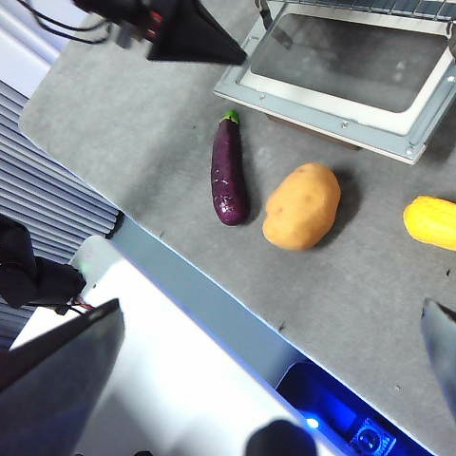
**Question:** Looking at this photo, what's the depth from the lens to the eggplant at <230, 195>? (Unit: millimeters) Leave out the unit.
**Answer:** 470

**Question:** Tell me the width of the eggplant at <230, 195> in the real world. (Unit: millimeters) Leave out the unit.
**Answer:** 35

